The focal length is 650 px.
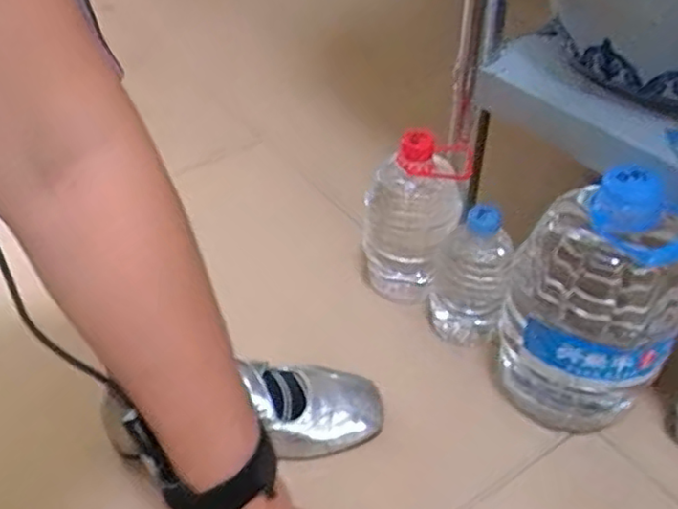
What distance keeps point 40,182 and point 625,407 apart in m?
0.58

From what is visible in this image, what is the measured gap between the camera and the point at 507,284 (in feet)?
2.17

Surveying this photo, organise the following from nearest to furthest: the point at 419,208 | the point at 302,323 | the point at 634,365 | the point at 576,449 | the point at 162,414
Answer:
the point at 162,414 < the point at 634,365 < the point at 576,449 < the point at 419,208 < the point at 302,323

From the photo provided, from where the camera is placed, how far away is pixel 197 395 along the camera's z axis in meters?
0.33

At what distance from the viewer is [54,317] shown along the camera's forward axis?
2.271 feet

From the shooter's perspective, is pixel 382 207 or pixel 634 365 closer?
pixel 634 365

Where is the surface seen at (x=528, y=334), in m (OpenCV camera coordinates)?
(0.165, 0.070, 0.577)

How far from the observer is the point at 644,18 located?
63.3 cm

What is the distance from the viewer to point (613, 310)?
2.050 feet

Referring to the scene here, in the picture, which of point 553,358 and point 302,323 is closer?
point 553,358

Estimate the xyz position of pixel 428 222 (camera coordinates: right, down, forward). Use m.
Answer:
(0.094, -0.034, 0.687)

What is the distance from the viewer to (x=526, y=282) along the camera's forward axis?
2.142 feet

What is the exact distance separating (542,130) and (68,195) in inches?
18.93

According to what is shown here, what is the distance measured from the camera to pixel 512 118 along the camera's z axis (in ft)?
2.13

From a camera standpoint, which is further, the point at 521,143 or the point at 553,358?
the point at 521,143

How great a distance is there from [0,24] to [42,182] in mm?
65

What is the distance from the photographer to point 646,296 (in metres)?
0.62

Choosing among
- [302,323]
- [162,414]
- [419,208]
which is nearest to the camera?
[162,414]

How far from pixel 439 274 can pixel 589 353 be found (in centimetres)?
19.5

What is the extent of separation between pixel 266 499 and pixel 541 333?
0.30m

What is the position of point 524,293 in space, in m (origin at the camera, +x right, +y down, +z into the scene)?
(0.183, 0.038, 0.654)

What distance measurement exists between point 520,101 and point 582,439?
1.074 feet

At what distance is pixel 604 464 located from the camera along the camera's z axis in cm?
60.8
